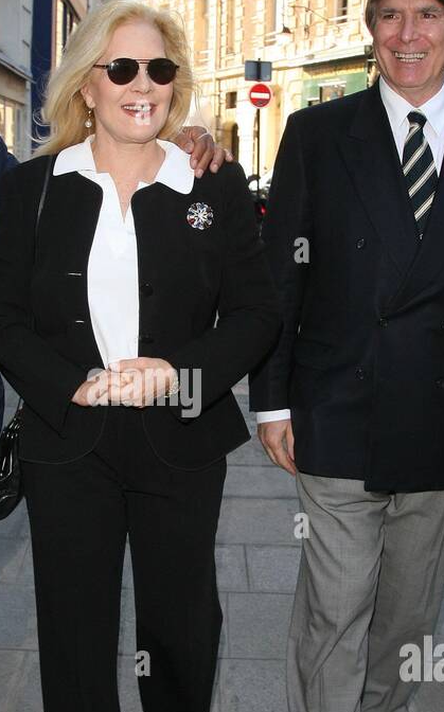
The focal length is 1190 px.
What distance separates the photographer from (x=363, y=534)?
3123 millimetres

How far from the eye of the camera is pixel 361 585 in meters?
3.09

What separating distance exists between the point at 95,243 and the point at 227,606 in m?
2.60

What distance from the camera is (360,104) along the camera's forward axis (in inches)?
128

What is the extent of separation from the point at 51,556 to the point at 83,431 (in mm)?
321

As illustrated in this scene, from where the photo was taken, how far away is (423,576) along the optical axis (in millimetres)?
3259

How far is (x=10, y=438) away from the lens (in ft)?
9.52

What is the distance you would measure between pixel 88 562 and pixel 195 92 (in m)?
1.23

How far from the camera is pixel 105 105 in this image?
2853mm

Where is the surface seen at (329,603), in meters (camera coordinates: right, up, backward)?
(0.28, -0.65, -3.09)

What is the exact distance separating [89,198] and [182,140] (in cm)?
33

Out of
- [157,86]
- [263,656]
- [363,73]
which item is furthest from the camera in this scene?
[363,73]

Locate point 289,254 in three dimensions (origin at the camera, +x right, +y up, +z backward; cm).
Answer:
(18, 27, -318)

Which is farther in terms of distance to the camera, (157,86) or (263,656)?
(263,656)

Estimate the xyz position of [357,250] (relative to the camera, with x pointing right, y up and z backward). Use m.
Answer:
(0.35, 0.27, -3.11)

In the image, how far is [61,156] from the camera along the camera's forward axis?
9.68 ft

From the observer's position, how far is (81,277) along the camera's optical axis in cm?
282

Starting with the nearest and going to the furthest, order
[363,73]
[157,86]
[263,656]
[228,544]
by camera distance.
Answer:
[157,86]
[263,656]
[228,544]
[363,73]

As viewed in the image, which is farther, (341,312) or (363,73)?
(363,73)

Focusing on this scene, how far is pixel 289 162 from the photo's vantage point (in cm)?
322

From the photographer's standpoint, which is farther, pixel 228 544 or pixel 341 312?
pixel 228 544

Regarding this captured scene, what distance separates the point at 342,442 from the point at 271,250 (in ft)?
1.80

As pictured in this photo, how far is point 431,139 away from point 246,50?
37.6 m
